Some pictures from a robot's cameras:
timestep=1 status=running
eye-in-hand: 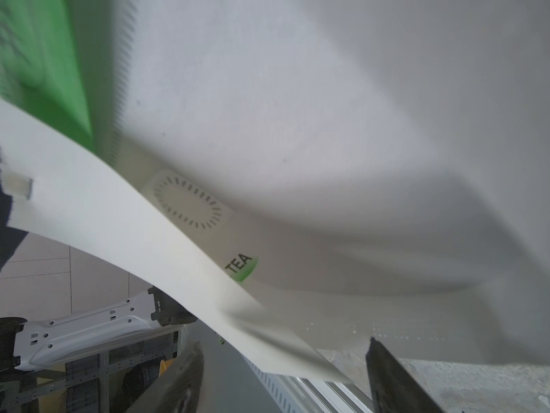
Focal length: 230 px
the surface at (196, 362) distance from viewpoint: 8.1cm.
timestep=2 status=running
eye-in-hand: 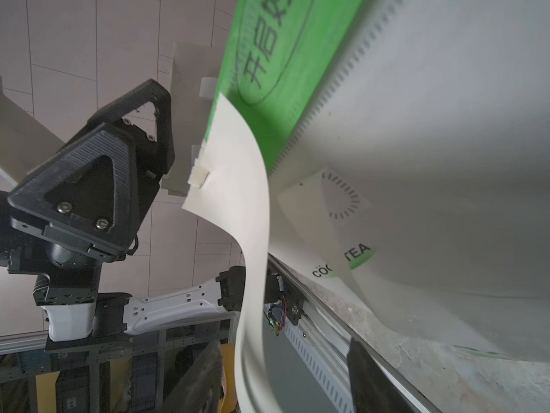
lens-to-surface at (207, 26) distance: 67.4cm.
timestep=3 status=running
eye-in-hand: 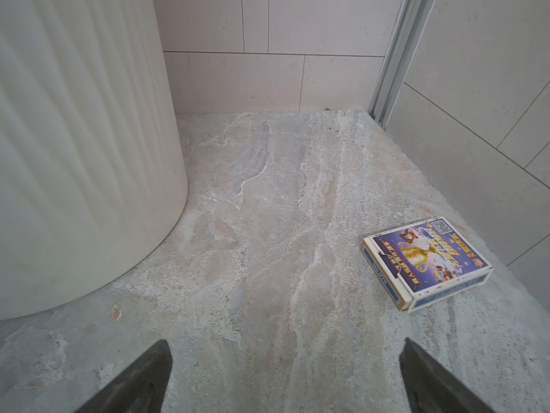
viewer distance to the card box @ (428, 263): 18.8cm.
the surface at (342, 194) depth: 27.1cm.
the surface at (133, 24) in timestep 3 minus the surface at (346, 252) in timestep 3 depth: -6.5cm.
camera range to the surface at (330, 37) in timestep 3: 37.9cm.
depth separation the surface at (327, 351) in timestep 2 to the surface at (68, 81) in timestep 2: 19.1cm.
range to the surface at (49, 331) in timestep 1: 37.8cm.
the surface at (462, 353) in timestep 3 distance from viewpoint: 15.7cm.
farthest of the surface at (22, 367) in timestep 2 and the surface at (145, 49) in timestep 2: The surface at (22, 367) in timestep 2.
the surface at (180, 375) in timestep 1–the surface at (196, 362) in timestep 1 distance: 0.9cm.
